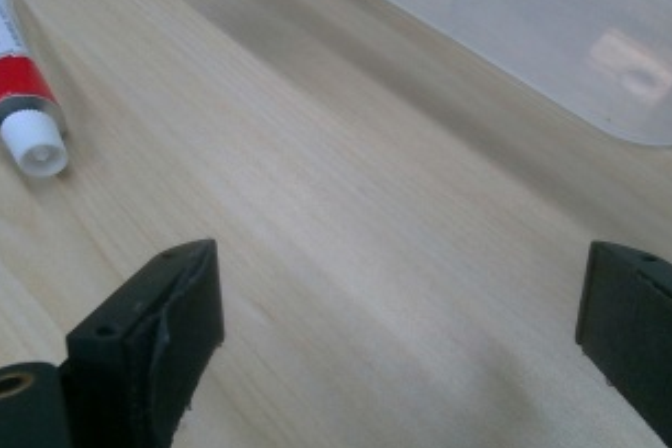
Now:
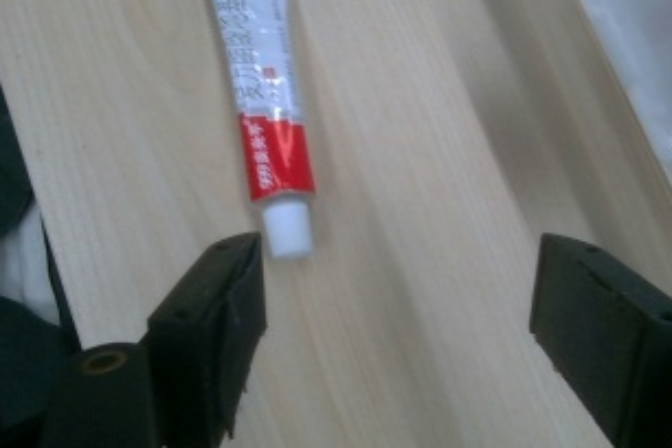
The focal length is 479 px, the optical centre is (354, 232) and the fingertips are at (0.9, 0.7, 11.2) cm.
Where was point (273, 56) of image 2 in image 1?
out of view
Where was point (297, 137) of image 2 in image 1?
[22, 64]
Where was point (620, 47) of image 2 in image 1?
out of view
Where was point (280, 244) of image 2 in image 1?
[18, 147]
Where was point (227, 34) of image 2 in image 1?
out of view
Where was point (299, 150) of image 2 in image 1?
[26, 70]
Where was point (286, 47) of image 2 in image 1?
[5, 15]
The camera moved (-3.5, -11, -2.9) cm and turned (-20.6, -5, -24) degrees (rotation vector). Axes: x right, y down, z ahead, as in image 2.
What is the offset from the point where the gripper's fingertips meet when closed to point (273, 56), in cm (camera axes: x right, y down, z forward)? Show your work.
Match in image 1: out of view, so can't triangulate
Estimated depth ≈ 15.7 cm
Right of the camera = (x − centre x) × depth / focal length = (273 − 354) × 15.7 / 479 = -2.7 cm
Down from the camera = (y − centre y) × depth / focal length = (56 − 232) × 15.7 / 479 = -5.8 cm
Offset = (right, down, depth) − fingertips = (-2.7, -5.8, 15.7) − (0.9, 0.7, 11.2) = (-3.6, -6.5, 4.5) cm
Between the fingers? no
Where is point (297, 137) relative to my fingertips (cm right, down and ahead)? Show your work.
Match in image 1: (22, 64)
Lens distortion: small
Without the rotation = (22, 64) rotated by (20.6, 5, 24) degrees = (153, -302)
Parallax in y = -302 − 137 = -439 px
Pixels from centre = -302 − 232 = -534 px
Depth = (focal length × move down − pixels from centre × move ahead) / parallax = (479 × (-11) − (-534) × (-2.9)) / (-439) = (-5269 − 1548.6) / (-439) = -6817.6 / (-439) = 15.5 cm
Right of the camera = (x − centre x) × depth / focal length = (297 − 354) × 15.5 / 479 = -1.8 cm
Down from the camera = (y − centre y) × depth / focal length = (137 − 232) × 15.5 / 479 = -3.1 cm
Offset = (right, down, depth) − fingertips = (-1.8, -3.1, 15.5) − (0.9, 0.7, 11.2) = (-2.7, -3.8, 4.3) cm
Between the fingers? no
